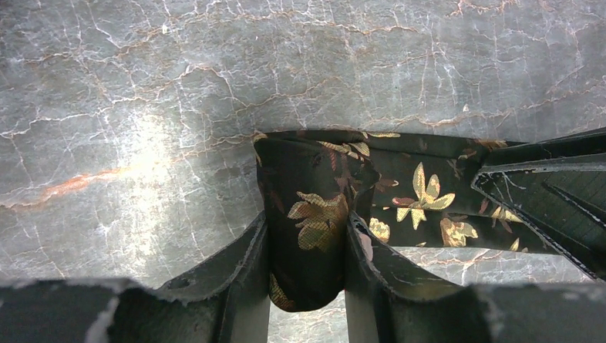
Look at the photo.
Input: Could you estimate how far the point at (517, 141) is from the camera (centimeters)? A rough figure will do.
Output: 22 cm or so.
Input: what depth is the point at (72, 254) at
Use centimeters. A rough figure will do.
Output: Depth: 16 cm.
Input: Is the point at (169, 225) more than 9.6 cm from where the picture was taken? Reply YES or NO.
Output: YES
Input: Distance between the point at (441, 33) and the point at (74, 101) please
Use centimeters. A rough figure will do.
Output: Estimated: 20 cm.
